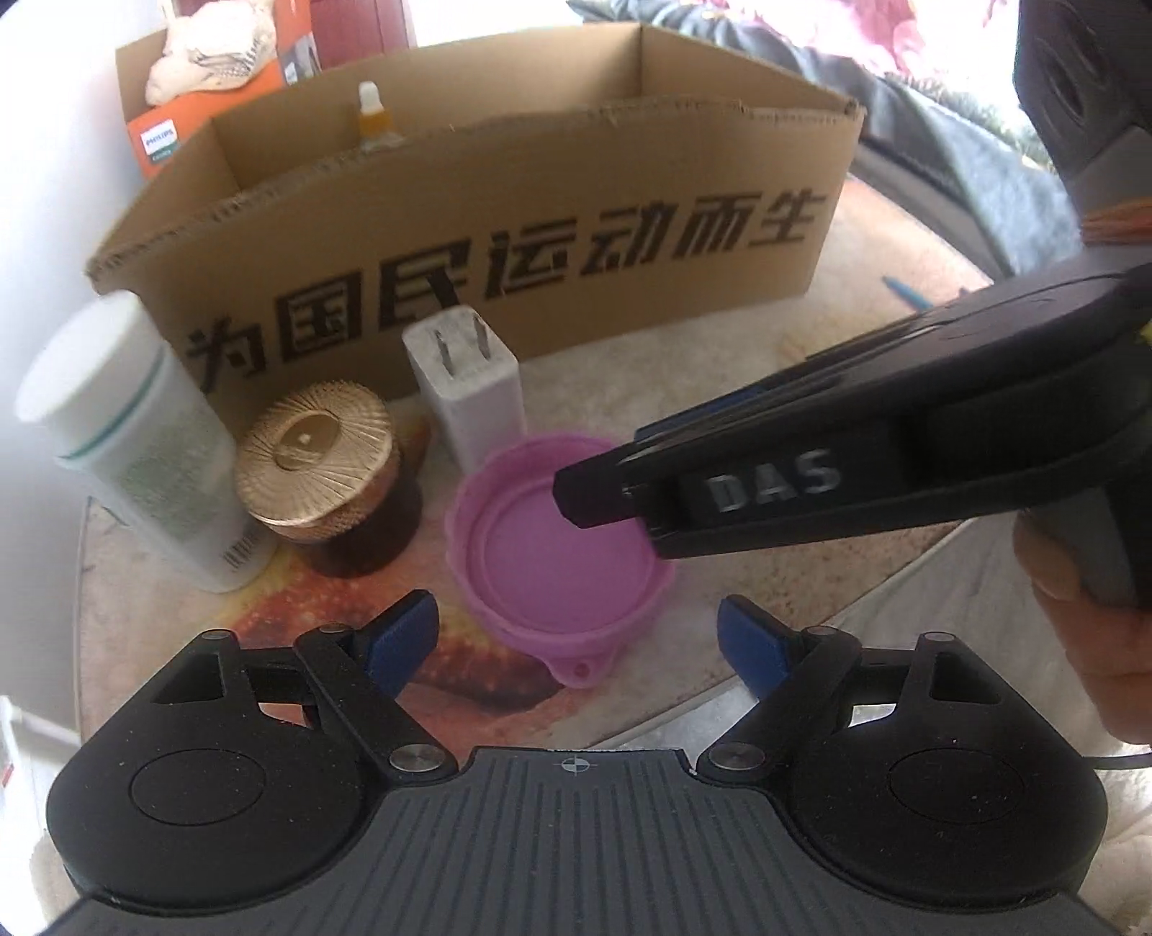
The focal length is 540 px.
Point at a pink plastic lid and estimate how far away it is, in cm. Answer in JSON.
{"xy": [561, 592], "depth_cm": 15.0}
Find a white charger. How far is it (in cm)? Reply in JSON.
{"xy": [466, 371], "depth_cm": 16.2}
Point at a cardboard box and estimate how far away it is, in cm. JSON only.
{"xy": [582, 183], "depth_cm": 16.3}
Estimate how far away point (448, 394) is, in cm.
15.7
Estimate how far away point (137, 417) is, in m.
0.107
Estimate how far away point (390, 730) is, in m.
0.065
